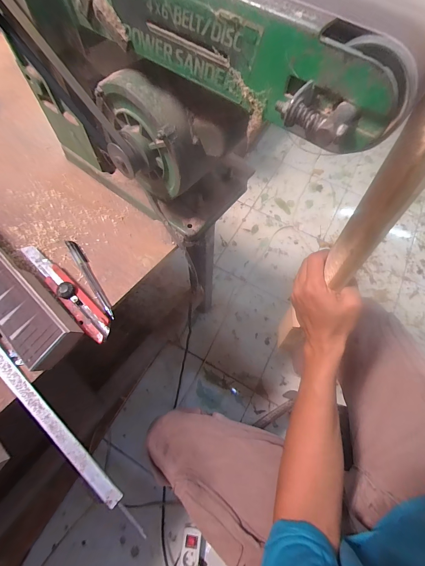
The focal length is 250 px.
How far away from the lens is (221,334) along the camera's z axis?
105.0cm

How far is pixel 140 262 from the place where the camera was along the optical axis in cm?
37.7

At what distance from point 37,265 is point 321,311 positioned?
0.398 metres

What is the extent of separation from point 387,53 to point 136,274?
331 mm

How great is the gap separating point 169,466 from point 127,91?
1.801 feet

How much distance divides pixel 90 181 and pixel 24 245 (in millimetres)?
151

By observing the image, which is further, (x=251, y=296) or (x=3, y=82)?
(x=251, y=296)

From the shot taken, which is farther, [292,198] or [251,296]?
[292,198]

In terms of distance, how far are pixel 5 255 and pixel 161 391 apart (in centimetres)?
76.9

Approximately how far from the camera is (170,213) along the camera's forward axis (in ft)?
1.275

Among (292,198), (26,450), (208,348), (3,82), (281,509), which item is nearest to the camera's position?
(281,509)

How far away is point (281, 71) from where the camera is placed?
0.167 meters

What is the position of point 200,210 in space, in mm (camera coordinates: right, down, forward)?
(-19, -112, 392)

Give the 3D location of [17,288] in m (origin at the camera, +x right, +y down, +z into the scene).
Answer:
(-0.241, 0.007, 0.311)

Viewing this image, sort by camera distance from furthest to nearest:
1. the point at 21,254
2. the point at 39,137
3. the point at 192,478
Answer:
1. the point at 39,137
2. the point at 192,478
3. the point at 21,254

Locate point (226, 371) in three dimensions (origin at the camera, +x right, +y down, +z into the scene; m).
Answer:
(0.056, 0.347, 0.988)

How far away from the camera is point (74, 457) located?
0.278m

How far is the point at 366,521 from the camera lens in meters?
0.351

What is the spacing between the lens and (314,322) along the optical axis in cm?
34.6

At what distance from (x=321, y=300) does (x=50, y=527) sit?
41.69 inches

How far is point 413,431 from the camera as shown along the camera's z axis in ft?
1.357

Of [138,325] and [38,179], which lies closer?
[38,179]

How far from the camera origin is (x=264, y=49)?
6.45 inches
